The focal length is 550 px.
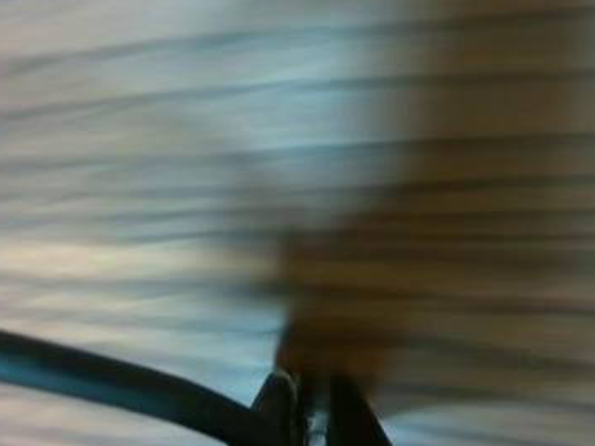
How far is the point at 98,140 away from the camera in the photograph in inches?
3.40

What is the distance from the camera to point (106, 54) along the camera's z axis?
0.081 meters

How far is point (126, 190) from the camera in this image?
89mm

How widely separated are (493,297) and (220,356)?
0.048 m

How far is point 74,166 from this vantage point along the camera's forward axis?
0.292ft

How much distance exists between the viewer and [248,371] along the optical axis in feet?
0.324

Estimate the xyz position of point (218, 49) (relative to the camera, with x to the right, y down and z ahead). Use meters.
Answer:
(-0.011, -0.025, 0.077)

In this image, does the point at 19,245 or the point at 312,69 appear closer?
the point at 312,69

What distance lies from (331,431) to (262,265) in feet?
0.093

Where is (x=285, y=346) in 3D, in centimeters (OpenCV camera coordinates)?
(-0.2, 2.1, 9.5)

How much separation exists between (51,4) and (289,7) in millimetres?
35

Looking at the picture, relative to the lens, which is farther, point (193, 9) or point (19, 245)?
point (19, 245)

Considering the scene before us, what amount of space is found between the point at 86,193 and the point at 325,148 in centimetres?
4.0

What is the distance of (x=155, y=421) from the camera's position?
0.107 meters

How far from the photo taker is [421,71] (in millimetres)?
74

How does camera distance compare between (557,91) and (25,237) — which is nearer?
(557,91)

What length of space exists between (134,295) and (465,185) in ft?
0.192

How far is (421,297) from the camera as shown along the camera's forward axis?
8.7 cm

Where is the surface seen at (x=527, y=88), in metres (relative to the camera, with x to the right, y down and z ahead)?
(0.031, -0.018, 0.072)

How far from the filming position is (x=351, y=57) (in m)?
0.075
